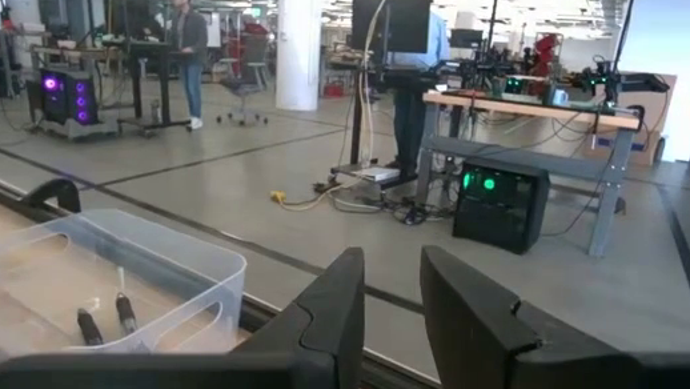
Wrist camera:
Input: Who is nearer to the camera, point (385, 48) or point (261, 67)?
Output: point (385, 48)
Input: Now determine: point (161, 192) or point (233, 115), which is farther from the camera?
Output: point (233, 115)
Input: Range to point (37, 5) in meters?
Output: 4.79
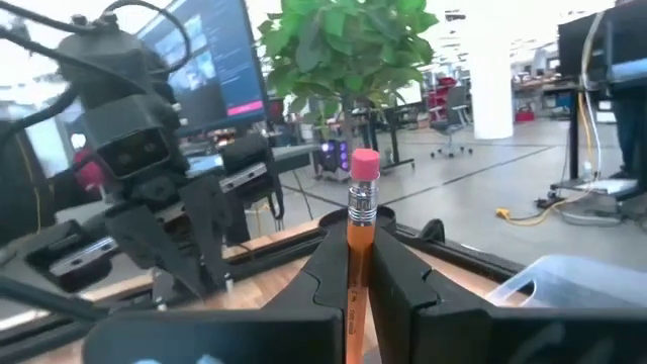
Input: Who is nearer to the camera, point (615, 169) or point (71, 247)?
Output: point (71, 247)
Input: Now determine: point (359, 294) or point (411, 207), which is farther from the camera?
Output: point (411, 207)
Input: Range to point (423, 17) in meters?
Output: 0.40
